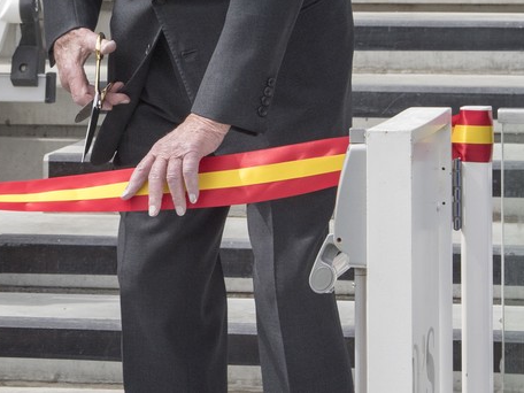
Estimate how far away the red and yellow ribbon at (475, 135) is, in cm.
320.9
